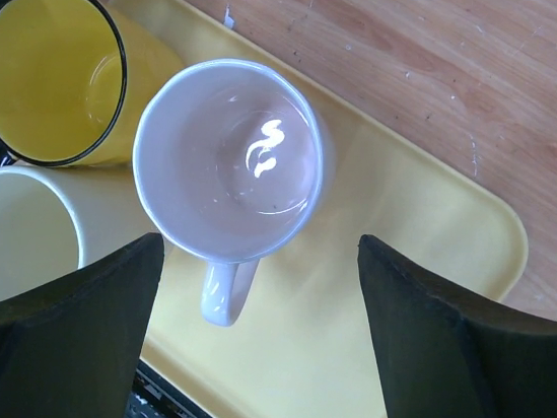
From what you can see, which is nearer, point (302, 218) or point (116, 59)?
point (302, 218)

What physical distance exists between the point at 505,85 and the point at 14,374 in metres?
0.253

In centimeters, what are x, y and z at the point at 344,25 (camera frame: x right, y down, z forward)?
(4.0, -11.2, 23.7)

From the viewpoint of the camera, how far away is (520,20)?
8.51 inches

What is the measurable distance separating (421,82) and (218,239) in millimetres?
151

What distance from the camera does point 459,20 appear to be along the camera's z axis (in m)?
0.223

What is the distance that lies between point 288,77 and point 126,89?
4.04 inches

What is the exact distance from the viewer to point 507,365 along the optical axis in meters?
0.056

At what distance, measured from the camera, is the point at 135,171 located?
179mm

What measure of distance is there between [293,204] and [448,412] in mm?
184

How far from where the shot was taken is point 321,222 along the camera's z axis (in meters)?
0.252

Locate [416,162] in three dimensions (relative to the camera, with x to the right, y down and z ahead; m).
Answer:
(0.082, -0.027, 0.233)

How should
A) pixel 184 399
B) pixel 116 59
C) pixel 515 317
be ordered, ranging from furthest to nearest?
1. pixel 184 399
2. pixel 116 59
3. pixel 515 317

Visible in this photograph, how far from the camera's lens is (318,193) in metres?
0.161

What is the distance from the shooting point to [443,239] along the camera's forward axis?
0.774 feet

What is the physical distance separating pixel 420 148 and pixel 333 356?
0.467 feet

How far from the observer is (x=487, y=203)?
0.743ft

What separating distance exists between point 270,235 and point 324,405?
0.465 feet

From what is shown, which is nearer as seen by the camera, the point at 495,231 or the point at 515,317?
the point at 515,317

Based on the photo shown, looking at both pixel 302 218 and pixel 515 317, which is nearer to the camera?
pixel 515 317

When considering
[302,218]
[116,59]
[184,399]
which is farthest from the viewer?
[184,399]

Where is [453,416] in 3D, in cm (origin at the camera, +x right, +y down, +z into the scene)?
(3.2, 3.9, 7.4)

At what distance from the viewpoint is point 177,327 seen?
28.2 centimetres
